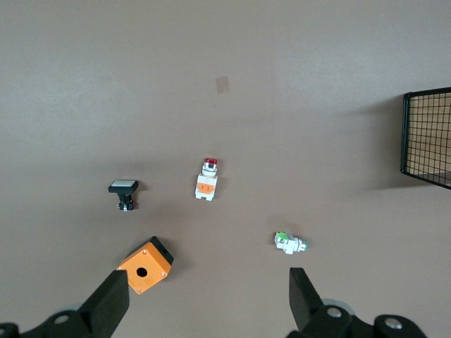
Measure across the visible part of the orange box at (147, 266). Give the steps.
True span ≈ 7.9 cm
Edge pixels: (134, 250), (158, 281)
Apparent span = √((158 − 134)² + (281 − 250)²) = 39 px
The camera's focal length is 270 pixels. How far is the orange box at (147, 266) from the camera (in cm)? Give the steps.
Depth = focal length × true span ÷ apparent span = 270 × 7.9 ÷ 39 = 54.7 cm
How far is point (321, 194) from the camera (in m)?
0.56
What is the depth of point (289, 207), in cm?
57.0
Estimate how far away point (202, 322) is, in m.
0.64
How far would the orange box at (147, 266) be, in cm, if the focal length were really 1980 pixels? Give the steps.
Depth = focal length × true span ÷ apparent span = 1980 × 7.9 ÷ 39 = 401.1 cm
